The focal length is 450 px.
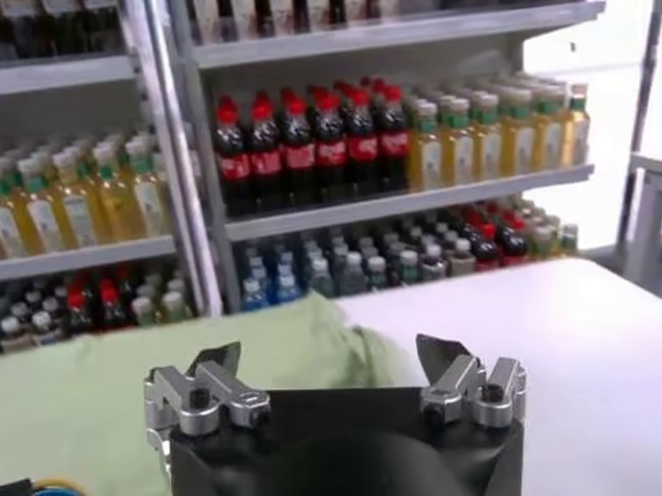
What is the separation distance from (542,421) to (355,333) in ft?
0.55

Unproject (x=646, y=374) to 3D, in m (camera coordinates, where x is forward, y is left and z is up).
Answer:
(0.341, -0.240, -0.096)

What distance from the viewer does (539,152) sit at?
1.05 m

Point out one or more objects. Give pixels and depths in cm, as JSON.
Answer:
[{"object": "shirt", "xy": [86, 390], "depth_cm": 37.8}]

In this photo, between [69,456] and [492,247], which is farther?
[492,247]

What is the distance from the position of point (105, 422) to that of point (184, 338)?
110mm

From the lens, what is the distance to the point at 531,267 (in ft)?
1.66

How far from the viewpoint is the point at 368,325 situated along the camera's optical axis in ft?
1.42

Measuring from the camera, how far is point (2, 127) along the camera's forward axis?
111.3 cm

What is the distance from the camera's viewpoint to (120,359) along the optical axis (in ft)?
1.36

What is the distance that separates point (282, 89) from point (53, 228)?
2.044 feet

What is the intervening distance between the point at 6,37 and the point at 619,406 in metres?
1.09

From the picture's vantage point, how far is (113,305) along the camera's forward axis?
0.98 m

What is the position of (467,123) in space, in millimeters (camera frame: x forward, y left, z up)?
(1004, -303, 278)

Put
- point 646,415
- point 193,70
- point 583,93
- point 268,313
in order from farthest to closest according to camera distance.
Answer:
point 583,93, point 193,70, point 268,313, point 646,415

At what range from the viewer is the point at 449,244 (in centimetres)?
111.2

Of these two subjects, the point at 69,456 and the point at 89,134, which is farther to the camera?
the point at 89,134

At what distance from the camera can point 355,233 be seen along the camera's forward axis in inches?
48.43
